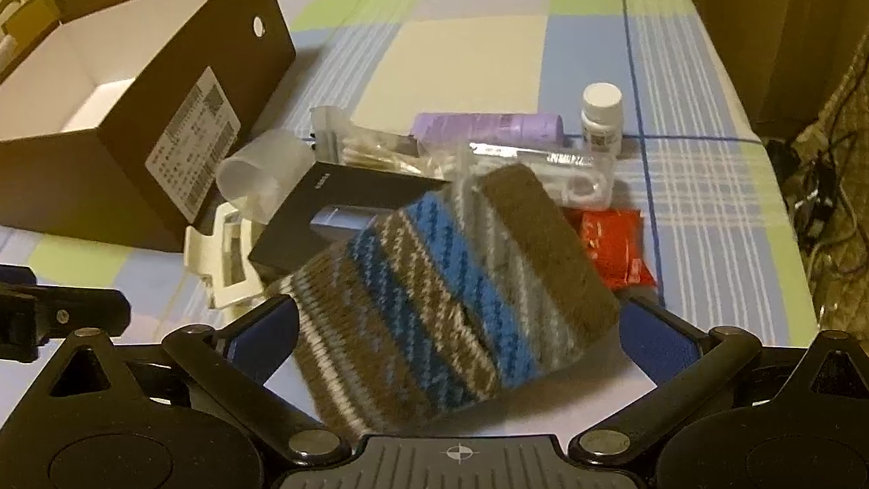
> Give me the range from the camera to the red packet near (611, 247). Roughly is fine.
~24 cm
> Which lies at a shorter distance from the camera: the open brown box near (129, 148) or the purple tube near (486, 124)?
The open brown box
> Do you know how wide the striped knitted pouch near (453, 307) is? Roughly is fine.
~9 cm
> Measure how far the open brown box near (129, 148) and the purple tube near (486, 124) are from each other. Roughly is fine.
~23 cm
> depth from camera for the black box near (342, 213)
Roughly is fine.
~26 cm
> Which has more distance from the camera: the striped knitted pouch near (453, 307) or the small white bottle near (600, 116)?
The small white bottle
